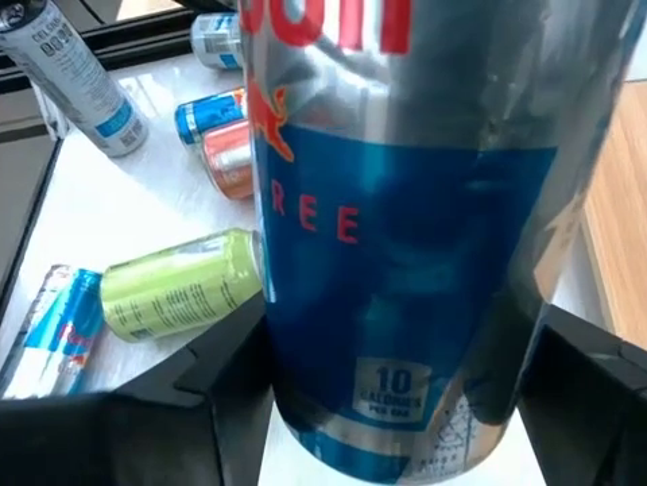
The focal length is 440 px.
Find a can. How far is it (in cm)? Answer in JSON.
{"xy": [34, 34], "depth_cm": 35.1}
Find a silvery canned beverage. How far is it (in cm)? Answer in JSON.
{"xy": [433, 103], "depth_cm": 5.2}
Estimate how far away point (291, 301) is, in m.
0.074
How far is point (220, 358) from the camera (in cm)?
7.1
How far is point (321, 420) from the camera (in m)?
0.081
